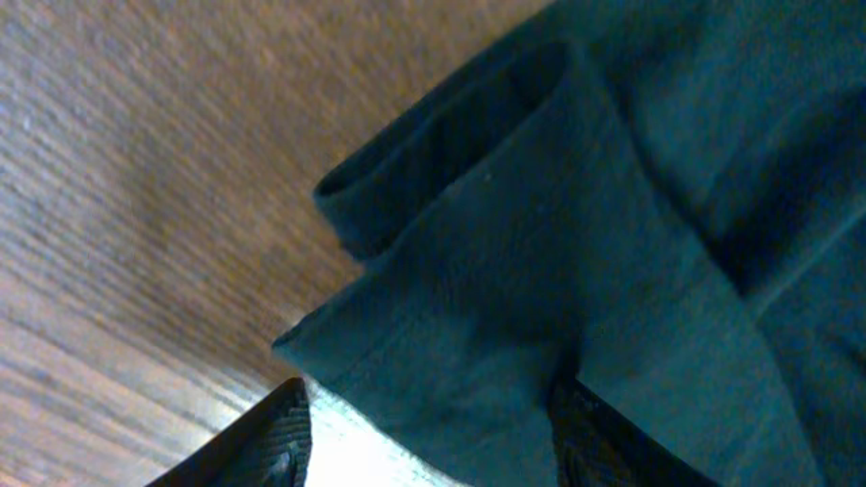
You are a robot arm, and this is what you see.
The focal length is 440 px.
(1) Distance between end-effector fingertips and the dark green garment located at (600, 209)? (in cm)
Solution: 5.3 cm
